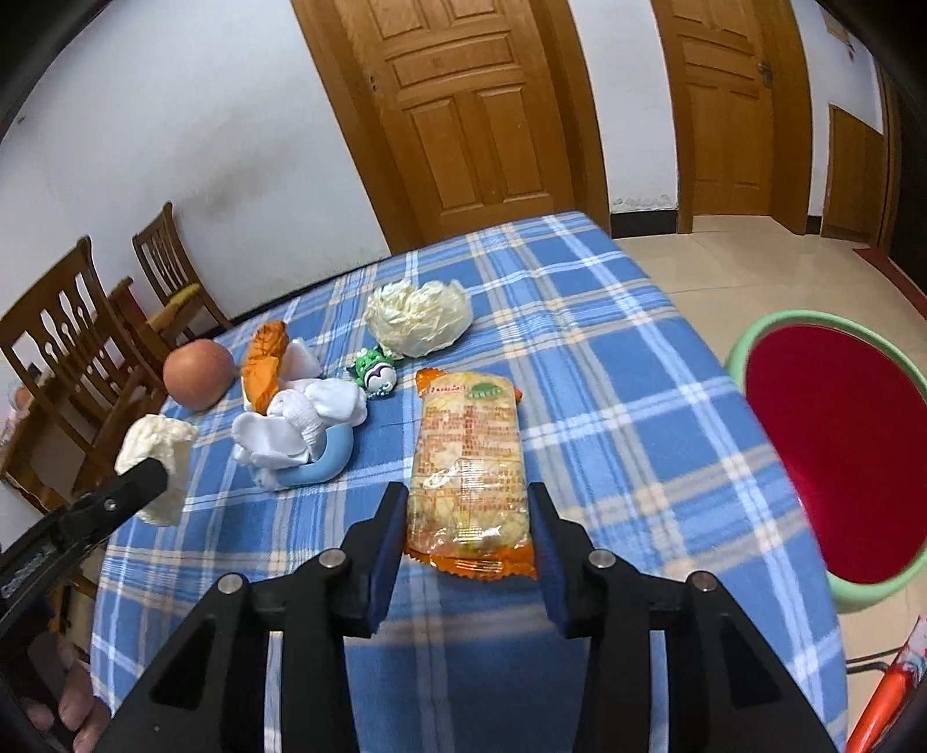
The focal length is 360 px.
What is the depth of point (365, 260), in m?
1.498
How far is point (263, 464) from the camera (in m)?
0.172
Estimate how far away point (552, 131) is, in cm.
120.3
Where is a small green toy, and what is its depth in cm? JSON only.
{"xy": [377, 373], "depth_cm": 21.5}
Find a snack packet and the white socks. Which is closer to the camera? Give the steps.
Snack packet: at (470, 464), depth ≈ 11.9 cm
White socks: at (296, 423), depth ≈ 17.9 cm
Depths: 11.9 < 17.9
Answer: snack packet
